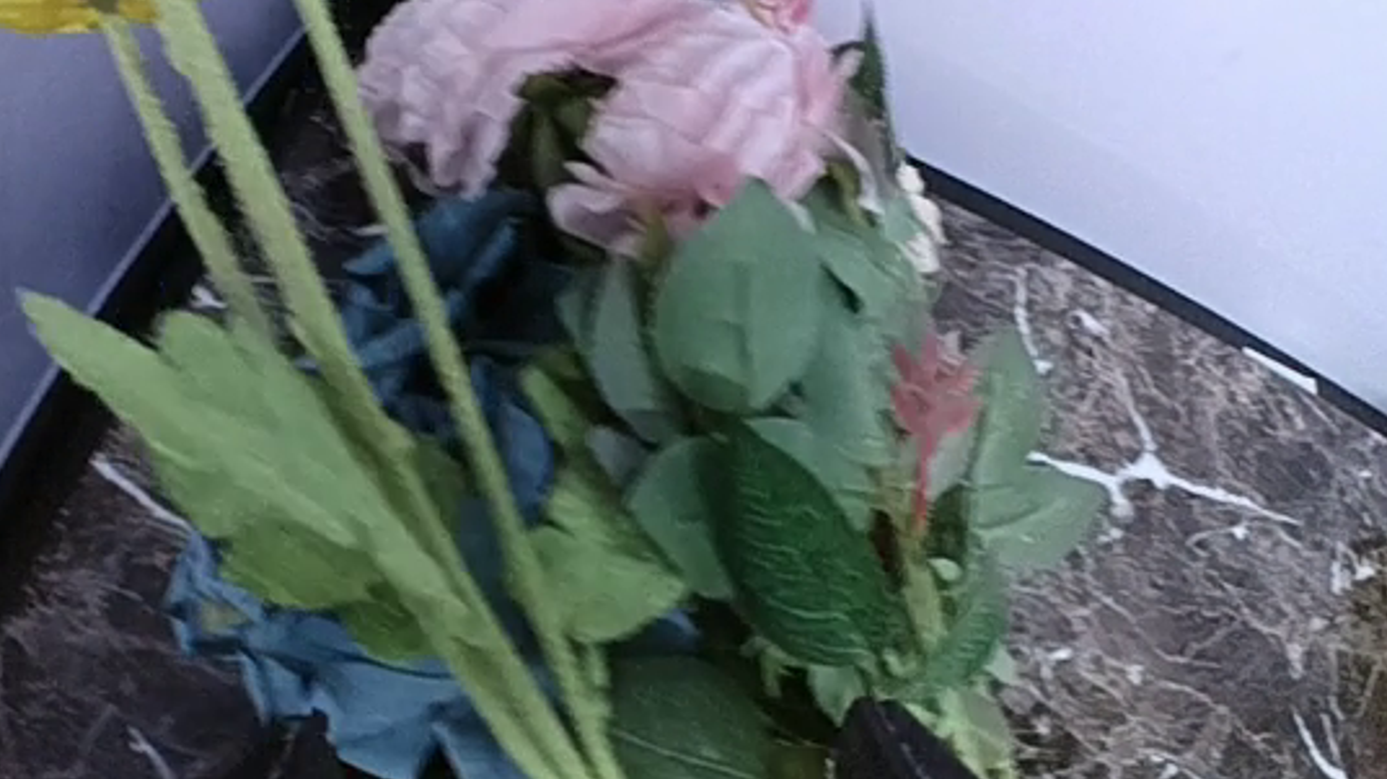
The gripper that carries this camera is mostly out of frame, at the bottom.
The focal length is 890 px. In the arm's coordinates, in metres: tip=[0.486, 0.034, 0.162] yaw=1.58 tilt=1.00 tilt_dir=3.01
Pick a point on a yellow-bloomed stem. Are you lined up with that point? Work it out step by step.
Yellow-bloomed stem: pixel (586, 707)
Spot straight below the gripper: (533, 766)
Offset right in the image ≈ 0.009 m
Offset up in the image ≈ 0.010 m
Image right, in the arm's axes = (cos(yaw), sin(yaw)) = (cos(1.58), sin(1.58)) = (-0.009, 1.000)
Image up, in the arm's axes = (-sin(yaw), cos(yaw)) = (-1.000, -0.009)
Move = offset right × image right + offset up × image up = 0.009 × (-0.009, 1.000) + 0.010 × (-1.000, -0.009) = (-0.010, 0.009) m
New position = tip + move = (0.486, 0.034) + (-0.010, 0.009) = (0.476, 0.043) m
Length of the move = √((-0.010)² + 0.009²) = 0.013 m
Lined up (within 0.02 m)? 0.013 < 0.02, so yes
